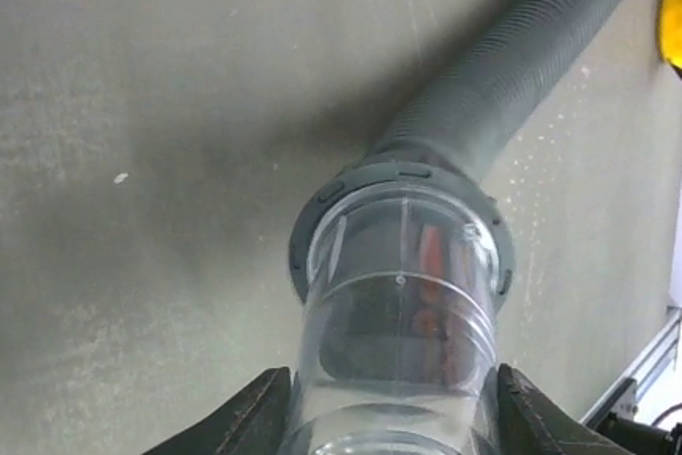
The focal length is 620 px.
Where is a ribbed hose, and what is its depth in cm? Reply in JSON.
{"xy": [458, 127], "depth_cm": 24.0}
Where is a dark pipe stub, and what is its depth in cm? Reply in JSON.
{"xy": [384, 171], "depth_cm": 17.5}
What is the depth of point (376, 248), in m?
0.157
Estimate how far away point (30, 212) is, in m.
0.171
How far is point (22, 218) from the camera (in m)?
0.170
